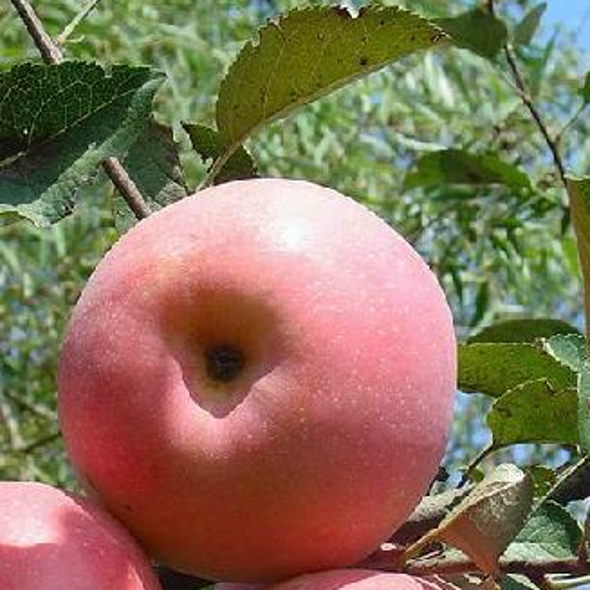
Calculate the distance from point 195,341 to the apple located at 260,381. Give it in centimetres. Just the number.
1.8

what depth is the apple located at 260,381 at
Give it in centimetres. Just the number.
45.9

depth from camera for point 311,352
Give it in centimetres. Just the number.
45.8

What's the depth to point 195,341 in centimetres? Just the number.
46.7

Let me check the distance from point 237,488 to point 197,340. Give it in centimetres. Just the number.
3.3

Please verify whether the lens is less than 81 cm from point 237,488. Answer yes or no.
Yes.

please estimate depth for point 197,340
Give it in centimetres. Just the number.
46.7

